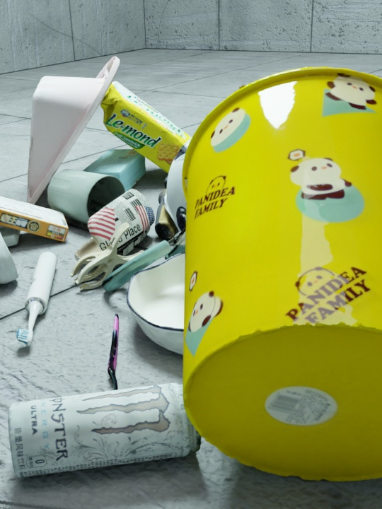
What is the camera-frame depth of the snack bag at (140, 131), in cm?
121.8
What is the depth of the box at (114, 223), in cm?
90.9
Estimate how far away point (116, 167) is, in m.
1.186
